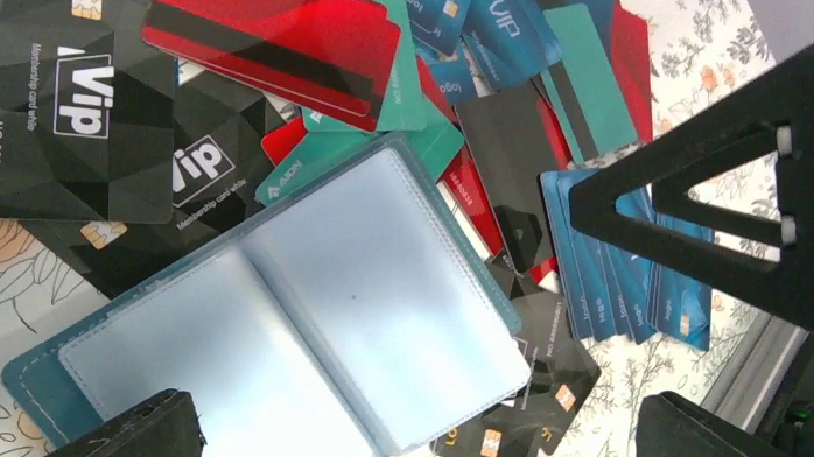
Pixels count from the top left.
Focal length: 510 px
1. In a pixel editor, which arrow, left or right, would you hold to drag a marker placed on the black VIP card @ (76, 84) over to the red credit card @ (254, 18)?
Right.
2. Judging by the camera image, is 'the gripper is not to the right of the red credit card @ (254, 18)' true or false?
False.
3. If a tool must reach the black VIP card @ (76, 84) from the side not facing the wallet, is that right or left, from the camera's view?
Left.
